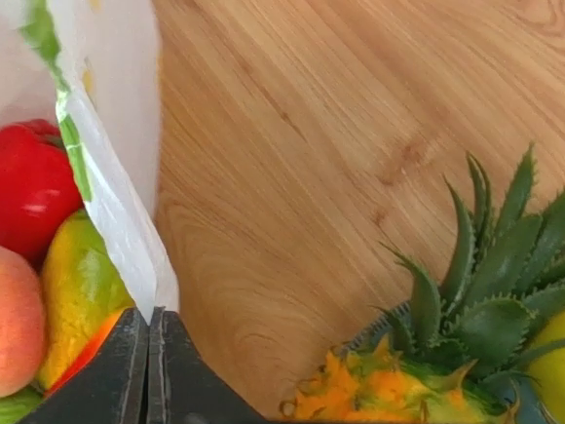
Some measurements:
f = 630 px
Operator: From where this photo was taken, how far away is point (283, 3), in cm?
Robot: Depth: 37 cm.
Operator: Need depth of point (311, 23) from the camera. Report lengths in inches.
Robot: About 15 in from the camera.
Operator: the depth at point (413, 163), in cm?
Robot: Close to 35 cm.
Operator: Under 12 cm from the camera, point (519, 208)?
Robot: no
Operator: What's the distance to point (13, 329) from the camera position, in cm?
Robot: Somewhere near 23 cm.
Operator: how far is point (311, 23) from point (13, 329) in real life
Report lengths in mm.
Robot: About 237 mm apart.
